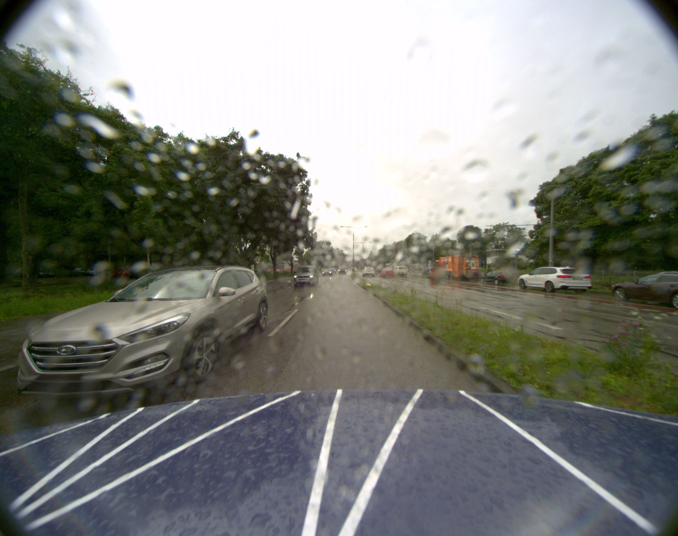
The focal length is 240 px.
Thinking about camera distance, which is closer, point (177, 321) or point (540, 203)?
point (177, 321)

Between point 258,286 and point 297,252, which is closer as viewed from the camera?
point 258,286

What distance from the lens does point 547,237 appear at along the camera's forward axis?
33.5 metres

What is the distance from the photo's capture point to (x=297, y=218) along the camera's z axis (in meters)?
22.6

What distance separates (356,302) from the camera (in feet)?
35.2

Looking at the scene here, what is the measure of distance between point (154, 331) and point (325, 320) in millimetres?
5050

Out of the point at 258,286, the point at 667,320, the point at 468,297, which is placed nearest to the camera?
the point at 258,286

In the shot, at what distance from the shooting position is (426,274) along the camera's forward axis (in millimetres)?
39606

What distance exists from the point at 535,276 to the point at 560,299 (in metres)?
2.59

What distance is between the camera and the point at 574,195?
30936mm

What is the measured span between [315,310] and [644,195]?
112ft

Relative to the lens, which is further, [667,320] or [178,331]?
[667,320]

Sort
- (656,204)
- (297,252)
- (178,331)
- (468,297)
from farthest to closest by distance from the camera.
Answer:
(297,252), (656,204), (468,297), (178,331)

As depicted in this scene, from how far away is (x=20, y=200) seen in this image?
515 inches

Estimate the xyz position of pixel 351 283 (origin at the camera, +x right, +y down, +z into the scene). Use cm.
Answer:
(106, 120, 2252)

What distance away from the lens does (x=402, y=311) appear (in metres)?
7.40

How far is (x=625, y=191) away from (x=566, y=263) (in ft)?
89.8

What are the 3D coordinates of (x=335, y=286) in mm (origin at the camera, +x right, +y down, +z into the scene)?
(-418, 1345, 20042)

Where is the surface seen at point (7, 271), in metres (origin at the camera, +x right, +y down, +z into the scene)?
(-29.09, 0.07, 20.84)

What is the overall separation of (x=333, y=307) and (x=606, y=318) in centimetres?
910

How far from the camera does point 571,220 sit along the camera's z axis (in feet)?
106

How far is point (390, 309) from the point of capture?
8381mm

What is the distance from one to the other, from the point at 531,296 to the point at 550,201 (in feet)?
86.1
